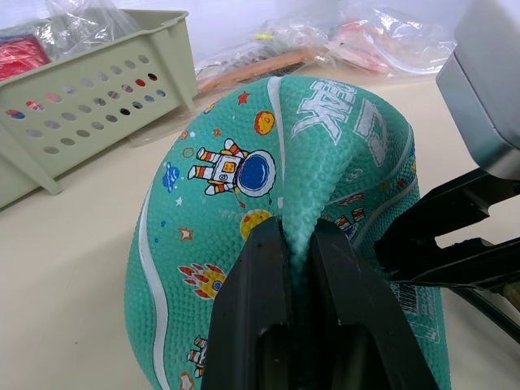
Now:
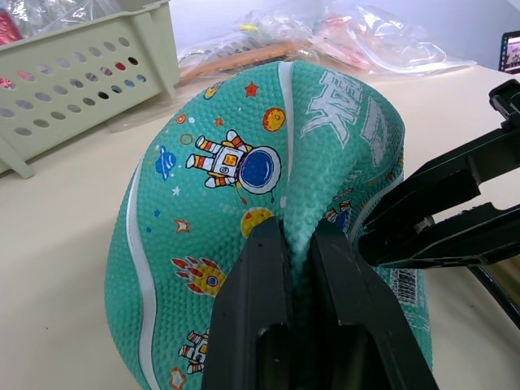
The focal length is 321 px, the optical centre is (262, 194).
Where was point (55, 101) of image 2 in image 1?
[80, 120]
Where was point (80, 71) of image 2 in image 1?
[102, 90]
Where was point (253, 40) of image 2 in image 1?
[269, 49]
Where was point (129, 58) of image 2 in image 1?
[149, 75]
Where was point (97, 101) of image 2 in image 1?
[119, 117]
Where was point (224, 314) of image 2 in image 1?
on the gripper
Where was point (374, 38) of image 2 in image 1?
[392, 40]
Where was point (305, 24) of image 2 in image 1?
[320, 30]
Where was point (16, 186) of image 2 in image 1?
[45, 202]
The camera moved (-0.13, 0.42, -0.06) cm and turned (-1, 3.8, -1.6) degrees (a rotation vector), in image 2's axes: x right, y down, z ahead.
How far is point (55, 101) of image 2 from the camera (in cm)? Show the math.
In image 1: (80, 120)
Lens distortion: small
With the camera's turn undone = (80, 120) rotated by (1, -3.8, 1.6) degrees = (52, 105)
Shift in y = 105 - 101 = 4 px, too small to triangulate
Depth ~ 31.5 cm
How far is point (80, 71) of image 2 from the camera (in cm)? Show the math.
In image 1: (102, 90)
Lens distortion: small
With the camera's turn undone = (102, 90) rotated by (1, -3.8, 1.6) degrees = (77, 75)
Shift in y = 75 - 71 = 4 px, too small to triangulate
Depth ~ 32.3 cm
